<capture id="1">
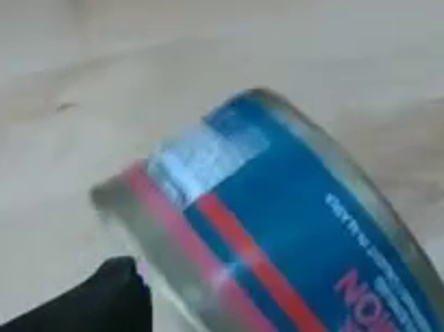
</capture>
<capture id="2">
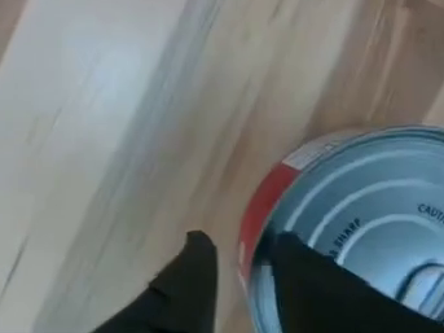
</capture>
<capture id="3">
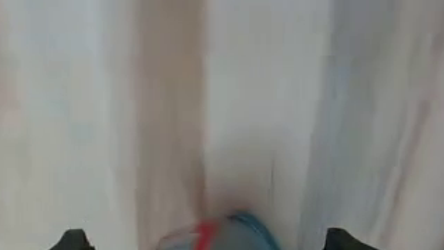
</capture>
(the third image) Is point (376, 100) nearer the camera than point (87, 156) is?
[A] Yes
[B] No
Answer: [A] Yes
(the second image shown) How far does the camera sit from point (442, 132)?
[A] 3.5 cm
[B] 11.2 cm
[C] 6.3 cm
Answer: [B] 11.2 cm
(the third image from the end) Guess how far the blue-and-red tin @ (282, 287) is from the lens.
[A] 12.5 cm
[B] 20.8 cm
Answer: [A] 12.5 cm
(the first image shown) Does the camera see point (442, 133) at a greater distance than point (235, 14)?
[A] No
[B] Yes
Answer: [A] No
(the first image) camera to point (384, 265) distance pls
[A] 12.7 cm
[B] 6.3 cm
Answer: [A] 12.7 cm
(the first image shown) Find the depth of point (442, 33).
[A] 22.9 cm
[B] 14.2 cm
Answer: [A] 22.9 cm
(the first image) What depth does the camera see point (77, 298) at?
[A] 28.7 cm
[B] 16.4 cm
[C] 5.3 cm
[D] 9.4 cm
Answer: [D] 9.4 cm
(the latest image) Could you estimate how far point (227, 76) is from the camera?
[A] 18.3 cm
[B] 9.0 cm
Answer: [A] 18.3 cm
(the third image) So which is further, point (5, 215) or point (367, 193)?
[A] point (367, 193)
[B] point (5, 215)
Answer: [B] point (5, 215)
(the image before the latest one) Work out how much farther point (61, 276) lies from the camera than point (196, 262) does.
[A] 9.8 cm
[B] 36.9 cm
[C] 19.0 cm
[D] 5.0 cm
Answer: [D] 5.0 cm
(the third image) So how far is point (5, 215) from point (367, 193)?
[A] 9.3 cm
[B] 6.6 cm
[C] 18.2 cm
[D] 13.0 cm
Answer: [C] 18.2 cm
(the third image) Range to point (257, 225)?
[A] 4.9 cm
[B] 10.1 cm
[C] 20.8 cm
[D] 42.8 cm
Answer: [C] 20.8 cm
